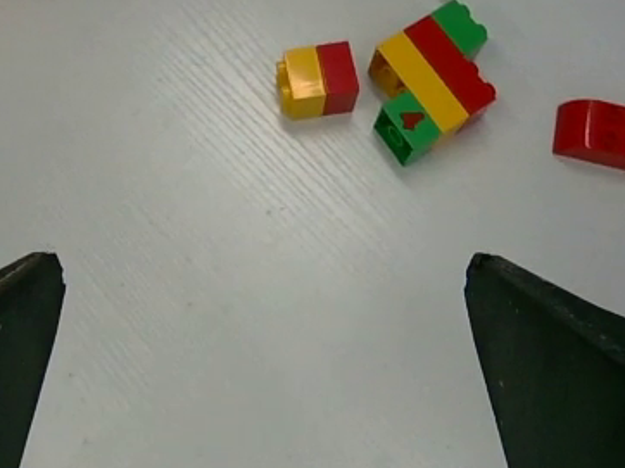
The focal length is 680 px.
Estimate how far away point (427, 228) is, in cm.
38.5
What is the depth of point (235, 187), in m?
0.393
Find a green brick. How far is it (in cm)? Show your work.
Location: (410, 133)
Endpoints: (387, 102), (424, 152)
Size in pixels = √((424 − 387)² + (152 − 102)²) = 62 px
Real size ≈ 3.4 cm
Distance from the camera = focal length × real size / size in pixels = 680 × 3.4 / 62 = 37.3 cm
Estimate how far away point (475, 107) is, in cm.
37.5
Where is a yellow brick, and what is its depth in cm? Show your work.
Location: (303, 88)
Endpoints: (295, 51), (307, 119)
Size in pixels = √((307 − 295)² + (119 − 51)²) = 69 px
Real size ≈ 4.0 cm
Distance from the camera = focal length × real size / size in pixels = 680 × 4.0 / 69 = 39.4 cm
